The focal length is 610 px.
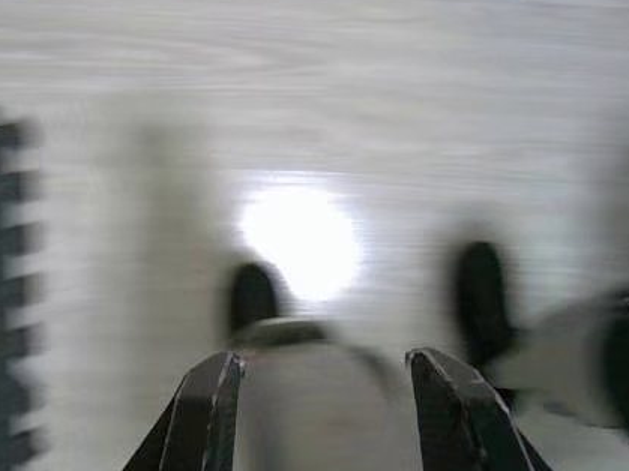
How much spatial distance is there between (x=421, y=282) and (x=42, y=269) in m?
0.372

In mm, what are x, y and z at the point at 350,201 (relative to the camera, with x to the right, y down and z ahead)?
(35, -33, 605)

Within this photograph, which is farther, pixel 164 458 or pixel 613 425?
pixel 613 425

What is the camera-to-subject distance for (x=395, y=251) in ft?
2.023

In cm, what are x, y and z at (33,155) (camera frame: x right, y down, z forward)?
(-26.7, -7.7, 57.0)

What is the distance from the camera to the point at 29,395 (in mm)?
571

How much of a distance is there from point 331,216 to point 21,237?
301 mm

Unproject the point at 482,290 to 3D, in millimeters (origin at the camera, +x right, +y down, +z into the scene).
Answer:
(165, 54, 604)

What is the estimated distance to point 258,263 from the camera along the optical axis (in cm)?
60.3

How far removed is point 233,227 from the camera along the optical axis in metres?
0.591

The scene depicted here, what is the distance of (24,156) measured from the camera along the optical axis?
0.576 metres

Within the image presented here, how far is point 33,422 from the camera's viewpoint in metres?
0.571

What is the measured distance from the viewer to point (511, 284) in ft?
2.044

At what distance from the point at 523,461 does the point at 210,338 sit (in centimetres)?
53.1

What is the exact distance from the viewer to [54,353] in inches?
22.64

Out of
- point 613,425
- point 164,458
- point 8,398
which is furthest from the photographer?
point 8,398

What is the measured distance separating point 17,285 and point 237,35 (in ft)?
1.056

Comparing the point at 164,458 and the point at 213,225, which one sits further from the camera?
the point at 213,225

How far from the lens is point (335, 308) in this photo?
0.607 metres

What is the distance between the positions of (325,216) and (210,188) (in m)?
0.116

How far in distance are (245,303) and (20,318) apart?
8.60 inches

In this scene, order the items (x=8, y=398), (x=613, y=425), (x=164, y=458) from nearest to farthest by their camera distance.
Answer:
1. (x=164, y=458)
2. (x=613, y=425)
3. (x=8, y=398)
